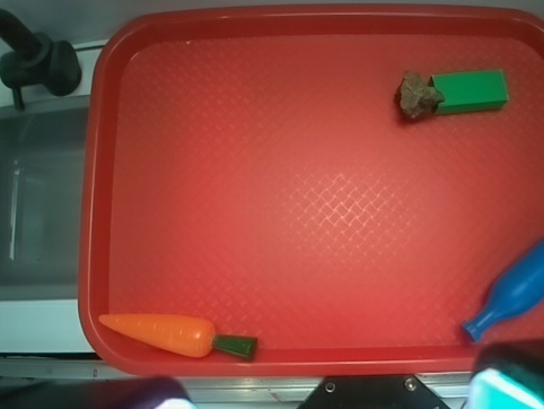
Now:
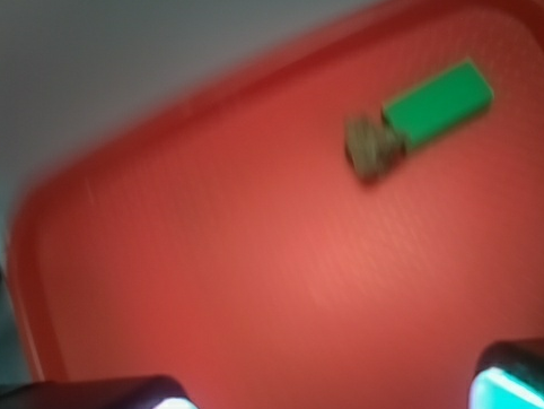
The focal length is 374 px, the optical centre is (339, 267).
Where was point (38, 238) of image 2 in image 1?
[134, 62]
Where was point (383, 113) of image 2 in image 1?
[431, 79]
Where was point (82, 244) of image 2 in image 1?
[171, 80]
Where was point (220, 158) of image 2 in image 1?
[303, 62]
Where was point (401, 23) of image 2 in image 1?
[466, 27]
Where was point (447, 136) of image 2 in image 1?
[467, 114]
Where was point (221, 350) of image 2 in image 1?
[252, 195]
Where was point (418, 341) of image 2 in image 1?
[395, 240]
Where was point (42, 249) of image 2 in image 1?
[134, 70]
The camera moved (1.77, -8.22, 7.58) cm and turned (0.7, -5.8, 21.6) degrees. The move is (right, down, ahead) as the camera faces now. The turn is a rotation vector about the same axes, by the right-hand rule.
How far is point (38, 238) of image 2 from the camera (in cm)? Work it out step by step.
Match in image 1: (134, 62)
Lens distortion: too large to triangulate
Depth: about 25.6 cm
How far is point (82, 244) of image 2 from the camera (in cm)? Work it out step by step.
Match in image 1: (171, 80)
Lens distortion: too large to triangulate
Depth: about 25.0 cm
